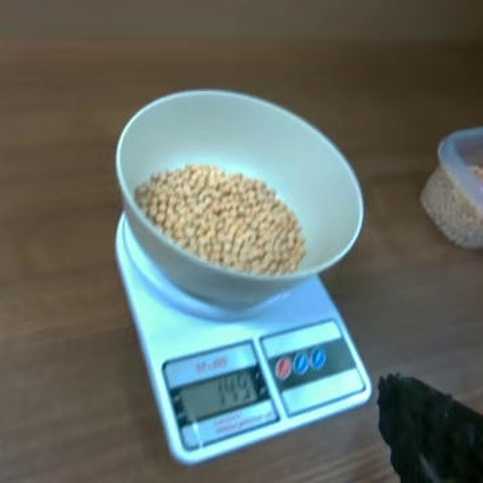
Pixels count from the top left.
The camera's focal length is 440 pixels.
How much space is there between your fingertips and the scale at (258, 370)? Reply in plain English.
It measures 21.2 centimeters.
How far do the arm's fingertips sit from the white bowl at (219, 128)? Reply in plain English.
Close to 28.5 centimeters.
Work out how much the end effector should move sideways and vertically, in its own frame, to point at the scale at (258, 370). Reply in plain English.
It's 4.7 centimeters right and 13.6 centimeters down in the gripper's frame.
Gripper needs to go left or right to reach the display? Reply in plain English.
Right!
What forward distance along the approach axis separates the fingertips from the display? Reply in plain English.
Roughly 14.0 centimeters ahead of the tips.
